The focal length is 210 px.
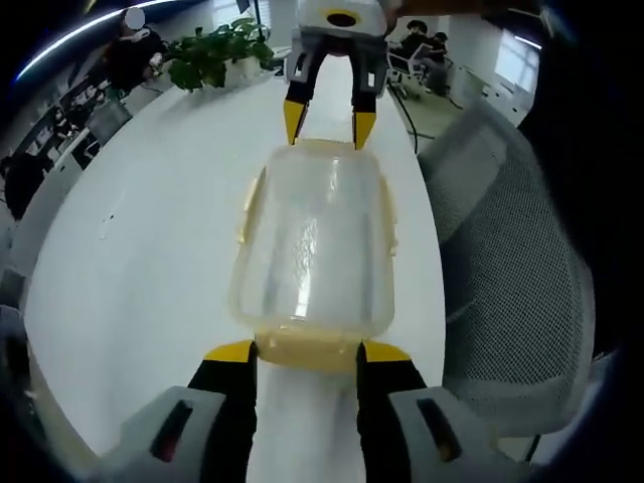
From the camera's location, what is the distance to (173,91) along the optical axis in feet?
2.439

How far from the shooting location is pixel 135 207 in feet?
0.976

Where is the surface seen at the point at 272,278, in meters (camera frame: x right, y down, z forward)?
(-0.040, 0.031, 0.184)

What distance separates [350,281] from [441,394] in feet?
0.448

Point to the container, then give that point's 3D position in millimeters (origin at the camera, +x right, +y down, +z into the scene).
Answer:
[313, 240], at (-4, -2, 196)

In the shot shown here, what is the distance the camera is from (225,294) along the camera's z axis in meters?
0.222

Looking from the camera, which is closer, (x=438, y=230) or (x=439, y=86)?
(x=438, y=230)

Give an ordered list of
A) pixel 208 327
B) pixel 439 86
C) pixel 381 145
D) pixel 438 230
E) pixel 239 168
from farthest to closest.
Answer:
pixel 439 86 → pixel 381 145 → pixel 239 168 → pixel 438 230 → pixel 208 327

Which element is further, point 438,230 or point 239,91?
point 239,91

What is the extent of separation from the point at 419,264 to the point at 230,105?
611mm

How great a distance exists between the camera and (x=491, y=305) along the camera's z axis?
0.564ft

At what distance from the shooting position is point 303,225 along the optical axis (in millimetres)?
200

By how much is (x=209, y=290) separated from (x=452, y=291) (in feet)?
1.000

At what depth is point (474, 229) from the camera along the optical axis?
0.230m

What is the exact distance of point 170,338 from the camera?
19.1 centimetres

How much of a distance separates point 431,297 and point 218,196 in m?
0.322

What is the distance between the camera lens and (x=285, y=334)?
110 mm

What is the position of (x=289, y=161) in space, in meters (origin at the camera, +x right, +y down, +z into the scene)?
(-0.028, -0.082, 0.201)
